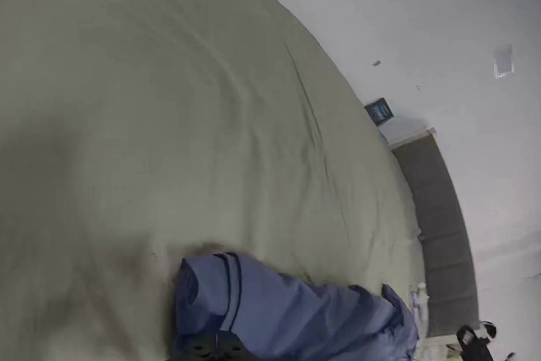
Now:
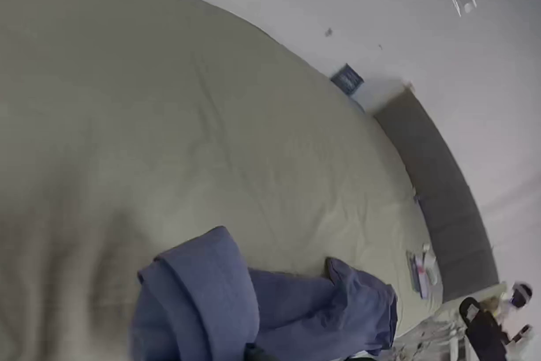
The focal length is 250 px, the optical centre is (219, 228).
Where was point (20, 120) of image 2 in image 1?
[186, 62]
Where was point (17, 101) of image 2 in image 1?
[177, 37]
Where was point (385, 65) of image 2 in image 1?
[415, 109]
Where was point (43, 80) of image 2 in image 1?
[199, 29]
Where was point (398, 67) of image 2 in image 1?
[425, 114]
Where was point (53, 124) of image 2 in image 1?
[222, 84]
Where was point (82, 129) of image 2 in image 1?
[248, 103]
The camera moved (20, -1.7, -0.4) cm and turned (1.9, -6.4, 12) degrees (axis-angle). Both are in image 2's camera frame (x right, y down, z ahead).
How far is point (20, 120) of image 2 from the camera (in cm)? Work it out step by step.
In image 1: (186, 62)
Lens distortion: too large to triangulate
Estimated depth ≈ 22.2 cm
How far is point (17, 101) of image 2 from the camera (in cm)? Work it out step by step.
In image 1: (177, 37)
Lens distortion: too large to triangulate
Estimated depth ≈ 22.6 cm
